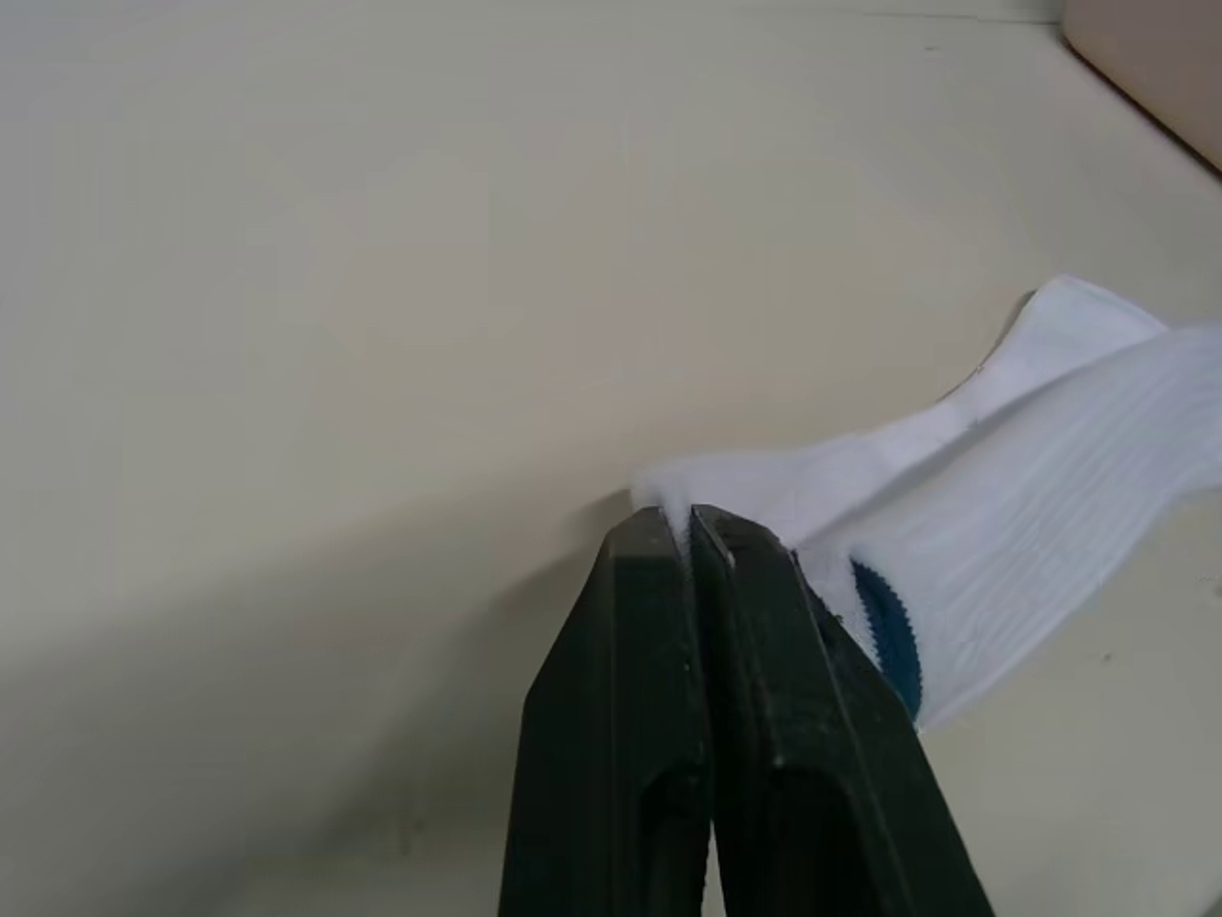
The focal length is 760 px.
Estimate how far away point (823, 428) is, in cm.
14.8
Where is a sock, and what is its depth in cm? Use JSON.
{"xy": [999, 593], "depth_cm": 12.3}
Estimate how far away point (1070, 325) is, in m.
0.193
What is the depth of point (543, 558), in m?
0.119
